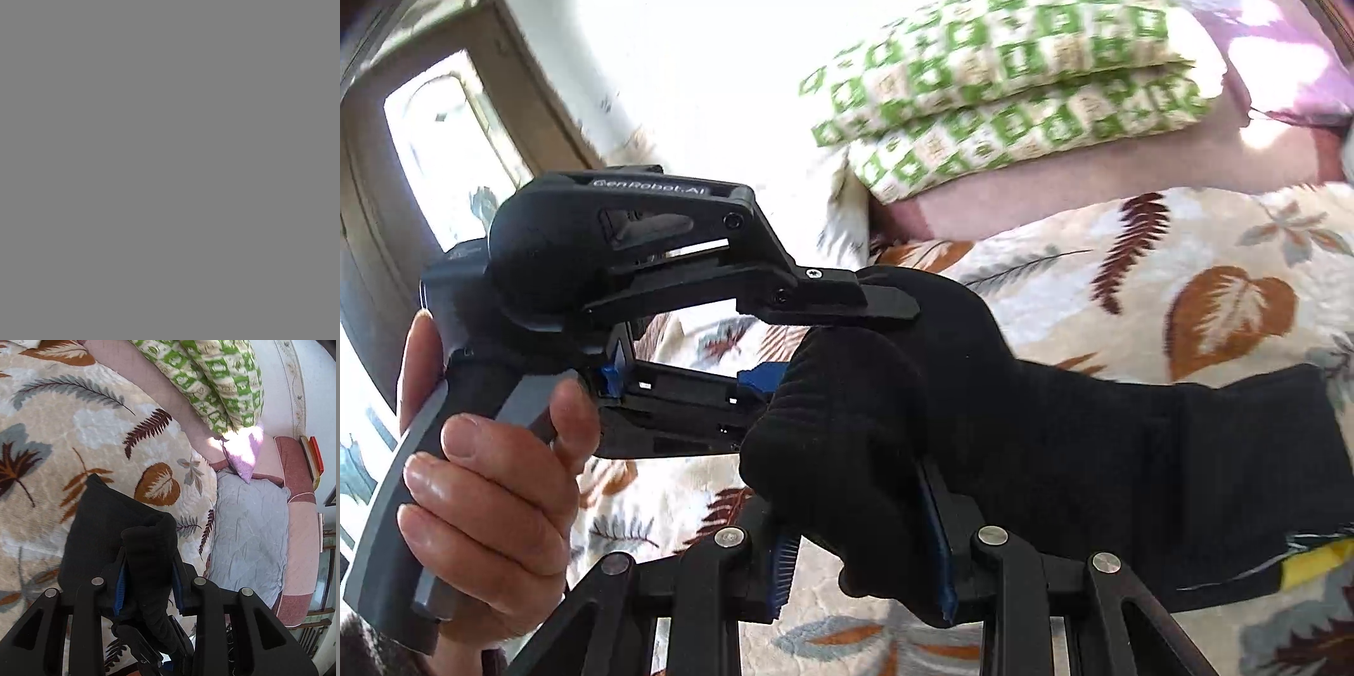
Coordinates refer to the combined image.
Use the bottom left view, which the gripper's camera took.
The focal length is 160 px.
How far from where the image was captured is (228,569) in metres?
0.521

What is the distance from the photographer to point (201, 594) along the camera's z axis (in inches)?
2.71

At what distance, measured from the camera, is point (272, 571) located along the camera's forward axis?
51.4cm

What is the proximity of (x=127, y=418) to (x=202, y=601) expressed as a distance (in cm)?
33.9

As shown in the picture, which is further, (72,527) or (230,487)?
(230,487)

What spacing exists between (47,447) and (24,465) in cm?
4.2

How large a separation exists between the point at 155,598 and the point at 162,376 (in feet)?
1.402

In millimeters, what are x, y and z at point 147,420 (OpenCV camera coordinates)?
(-45, -216, 344)

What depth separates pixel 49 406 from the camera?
152 millimetres

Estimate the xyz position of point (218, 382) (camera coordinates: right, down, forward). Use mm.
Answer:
(104, -235, 220)

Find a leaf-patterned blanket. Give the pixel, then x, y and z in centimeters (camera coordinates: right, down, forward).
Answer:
(26, 442), at (-18.2, -8.8, 13.3)

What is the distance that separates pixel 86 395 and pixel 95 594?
0.307m

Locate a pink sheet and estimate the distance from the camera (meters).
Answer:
[156, 392], 0.336 meters

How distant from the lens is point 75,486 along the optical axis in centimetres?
20.0

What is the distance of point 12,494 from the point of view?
0.121 m

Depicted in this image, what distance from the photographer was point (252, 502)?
593mm

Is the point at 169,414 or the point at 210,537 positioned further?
the point at 210,537

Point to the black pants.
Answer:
(104, 526)

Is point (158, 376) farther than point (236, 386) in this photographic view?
Yes

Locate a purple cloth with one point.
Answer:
(246, 453)

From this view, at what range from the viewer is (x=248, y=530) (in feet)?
1.839
